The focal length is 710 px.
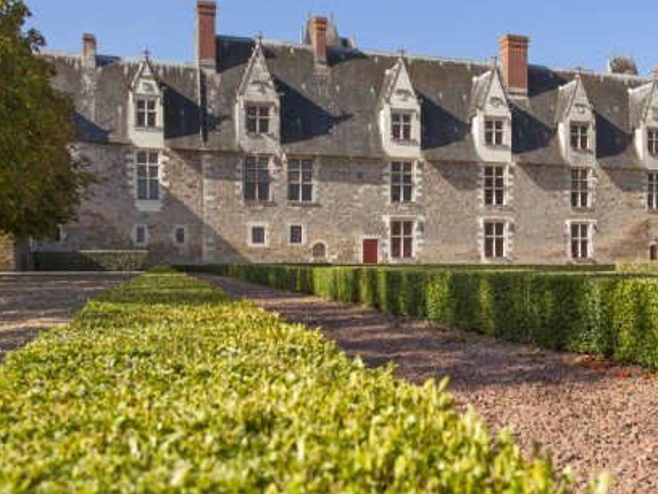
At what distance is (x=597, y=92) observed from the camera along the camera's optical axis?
36943mm

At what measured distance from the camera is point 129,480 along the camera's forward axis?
197 centimetres

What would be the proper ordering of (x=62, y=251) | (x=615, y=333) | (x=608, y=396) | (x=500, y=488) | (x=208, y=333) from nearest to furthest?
(x=500, y=488) < (x=208, y=333) < (x=608, y=396) < (x=615, y=333) < (x=62, y=251)

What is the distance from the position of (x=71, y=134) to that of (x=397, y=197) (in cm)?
1509

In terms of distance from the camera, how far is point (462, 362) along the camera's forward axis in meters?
7.91

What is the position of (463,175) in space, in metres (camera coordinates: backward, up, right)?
(-33.88, 3.47, 6.51)

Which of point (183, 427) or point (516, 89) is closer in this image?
point (183, 427)

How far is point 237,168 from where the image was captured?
32.4 metres

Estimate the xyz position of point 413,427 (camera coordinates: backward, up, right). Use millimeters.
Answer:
(-2338, -594, 281)

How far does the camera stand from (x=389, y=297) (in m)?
13.6

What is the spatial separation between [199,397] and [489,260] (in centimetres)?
3208

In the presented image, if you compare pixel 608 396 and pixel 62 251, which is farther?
pixel 62 251

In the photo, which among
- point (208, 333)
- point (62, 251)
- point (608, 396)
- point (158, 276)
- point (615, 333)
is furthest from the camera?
point (62, 251)

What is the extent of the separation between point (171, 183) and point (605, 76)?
23554mm

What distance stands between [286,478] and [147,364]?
6.65 feet

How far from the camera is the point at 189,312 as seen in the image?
6.54 meters

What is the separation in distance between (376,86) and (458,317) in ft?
82.6

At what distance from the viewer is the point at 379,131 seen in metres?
33.4

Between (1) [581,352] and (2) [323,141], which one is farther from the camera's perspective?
(2) [323,141]

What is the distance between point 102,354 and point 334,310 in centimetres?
1028

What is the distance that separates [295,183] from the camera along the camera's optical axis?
3286 cm

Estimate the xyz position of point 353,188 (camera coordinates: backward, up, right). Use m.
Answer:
(-33.17, 2.74, 1.20)

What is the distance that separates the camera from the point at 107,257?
30.9 metres
